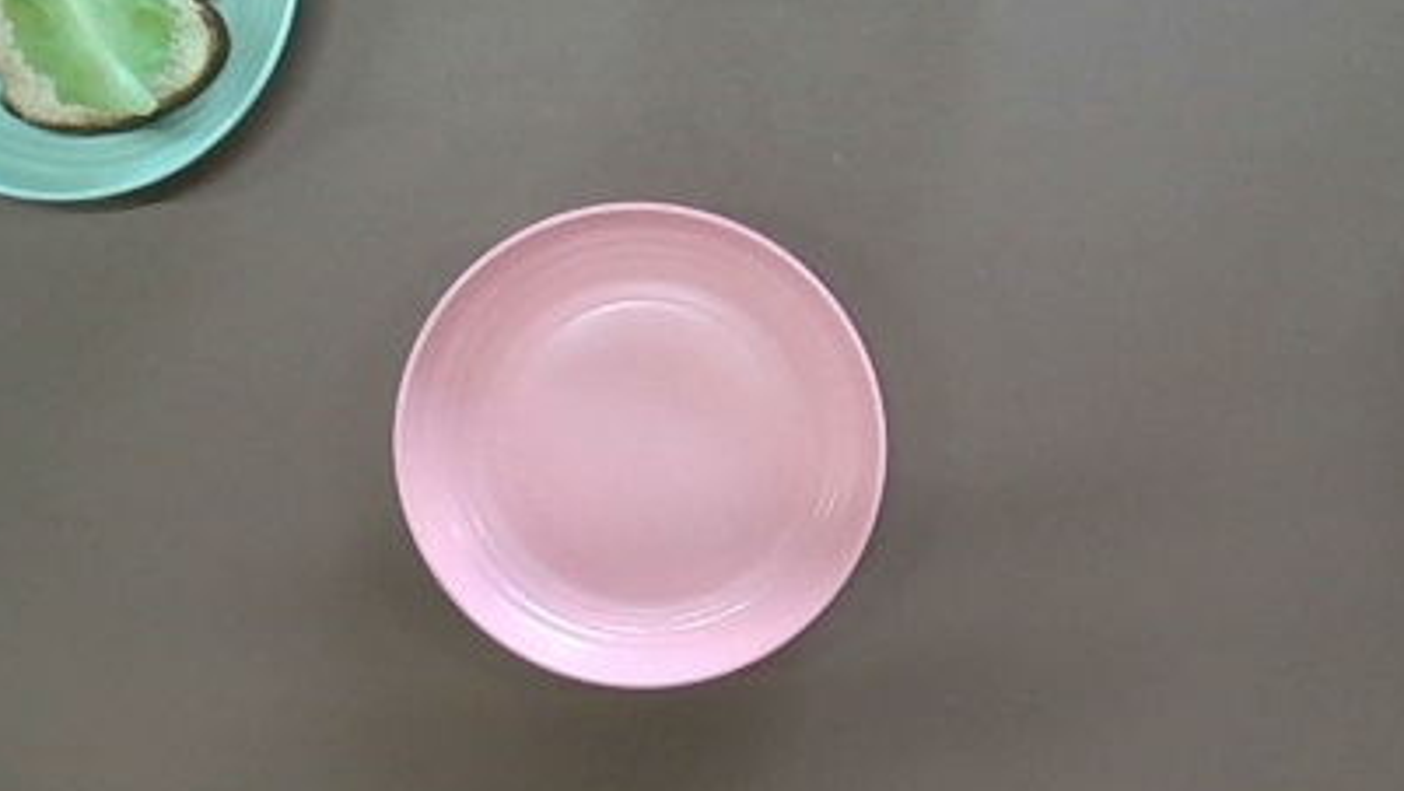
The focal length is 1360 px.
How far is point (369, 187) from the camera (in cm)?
55.1
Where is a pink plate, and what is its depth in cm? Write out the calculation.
Location: (635, 446)
Endpoints: (397, 444), (884, 444)
Size in the image = 884 - 397 = 487 px
True size: about 19.5 cm
Depth = focal length * true size / size in the image = 1360 * 19.5 / 487 = 54.5 cm
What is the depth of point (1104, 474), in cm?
57.1
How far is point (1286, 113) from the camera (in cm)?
54.8
